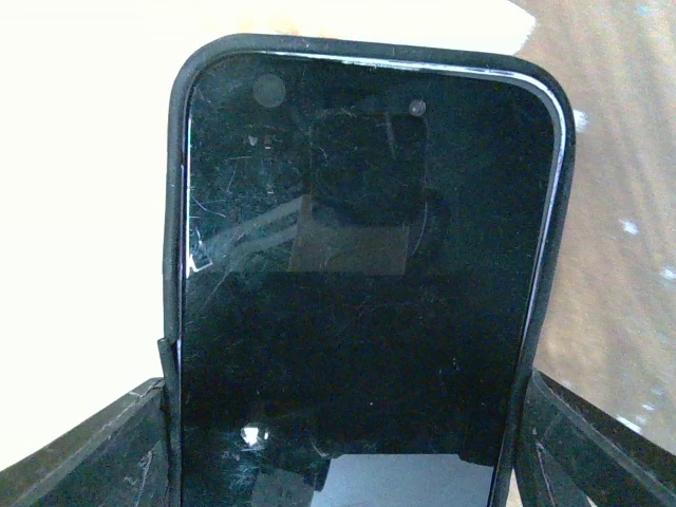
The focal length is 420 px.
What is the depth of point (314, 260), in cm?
8.3
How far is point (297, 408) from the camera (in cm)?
8.8
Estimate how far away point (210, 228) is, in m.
0.081
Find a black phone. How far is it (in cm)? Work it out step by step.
Pixel: (362, 194)
Opposite edges: (166, 268), (541, 283)
Apparent size = √((541 − 166)² + (283 − 268)²) = 375 px
Actual size ≈ 7.6 cm
Depth = focal length × actual size ÷ apparent size = 420 × 7.6 ÷ 375 = 8.5 cm
